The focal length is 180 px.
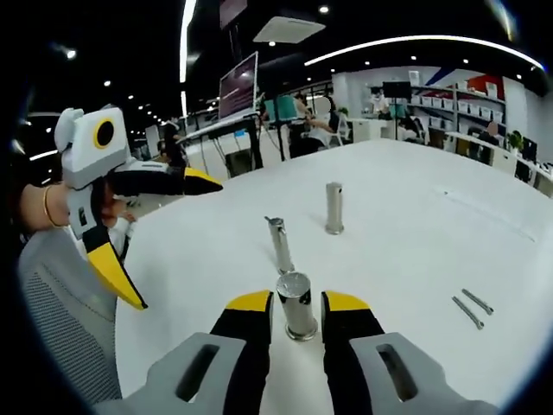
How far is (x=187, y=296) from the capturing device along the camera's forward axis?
0.538 ft

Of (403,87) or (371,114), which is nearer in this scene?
(403,87)

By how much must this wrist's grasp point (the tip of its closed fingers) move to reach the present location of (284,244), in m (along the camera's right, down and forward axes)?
(-0.007, -0.032, 0.040)

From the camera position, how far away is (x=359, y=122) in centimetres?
295.2

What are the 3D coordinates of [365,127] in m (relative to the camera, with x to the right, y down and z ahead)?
(1.420, -1.527, 2.871)

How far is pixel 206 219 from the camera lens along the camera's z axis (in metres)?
0.315

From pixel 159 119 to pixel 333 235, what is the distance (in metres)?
5.711

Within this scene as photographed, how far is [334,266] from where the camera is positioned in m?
0.183

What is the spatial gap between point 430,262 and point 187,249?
1.060 ft

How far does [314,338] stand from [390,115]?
14.262ft

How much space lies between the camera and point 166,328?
0.408 ft

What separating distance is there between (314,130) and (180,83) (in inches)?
142.73

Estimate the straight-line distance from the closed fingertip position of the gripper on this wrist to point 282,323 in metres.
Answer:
0.035

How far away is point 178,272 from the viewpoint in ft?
0.646

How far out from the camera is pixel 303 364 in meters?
0.099

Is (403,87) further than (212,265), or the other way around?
(403,87)

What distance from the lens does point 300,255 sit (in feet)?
0.678

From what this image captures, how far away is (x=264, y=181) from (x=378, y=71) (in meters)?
5.962

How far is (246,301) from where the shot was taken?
9.1cm

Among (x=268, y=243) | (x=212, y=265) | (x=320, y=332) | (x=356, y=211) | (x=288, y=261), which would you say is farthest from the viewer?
(x=356, y=211)

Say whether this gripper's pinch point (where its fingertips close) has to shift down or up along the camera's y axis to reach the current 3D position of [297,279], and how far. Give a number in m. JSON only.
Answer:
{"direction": "up", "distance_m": 0.023}

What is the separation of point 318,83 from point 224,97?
5.706 meters

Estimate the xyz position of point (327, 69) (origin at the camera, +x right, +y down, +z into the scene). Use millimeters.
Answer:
(1298, -4603, 4528)

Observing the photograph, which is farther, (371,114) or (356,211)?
(371,114)

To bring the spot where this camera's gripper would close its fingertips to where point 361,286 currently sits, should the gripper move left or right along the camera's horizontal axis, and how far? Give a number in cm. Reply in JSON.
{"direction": "right", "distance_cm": 6.6}

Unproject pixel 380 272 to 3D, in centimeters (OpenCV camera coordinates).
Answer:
(9.5, 6.3, 16.3)

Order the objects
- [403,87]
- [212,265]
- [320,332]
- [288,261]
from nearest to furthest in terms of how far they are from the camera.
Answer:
1. [320,332]
2. [288,261]
3. [212,265]
4. [403,87]
